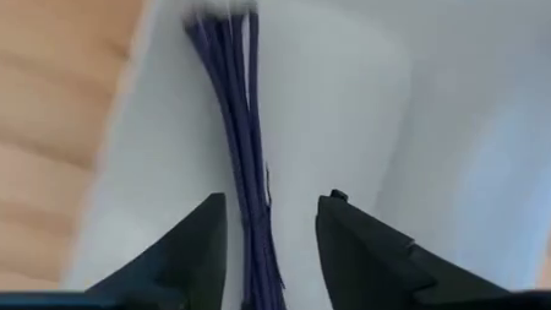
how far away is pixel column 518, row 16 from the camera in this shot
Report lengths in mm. 227 mm or so.
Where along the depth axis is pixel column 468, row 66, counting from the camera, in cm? 21.9 cm or so.
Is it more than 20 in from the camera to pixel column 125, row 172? no
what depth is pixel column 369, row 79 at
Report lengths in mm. That's 200 mm.
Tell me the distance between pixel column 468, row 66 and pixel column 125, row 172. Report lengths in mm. Looks like 183 mm.
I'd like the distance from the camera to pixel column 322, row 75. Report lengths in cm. Roughly 19.3 cm.
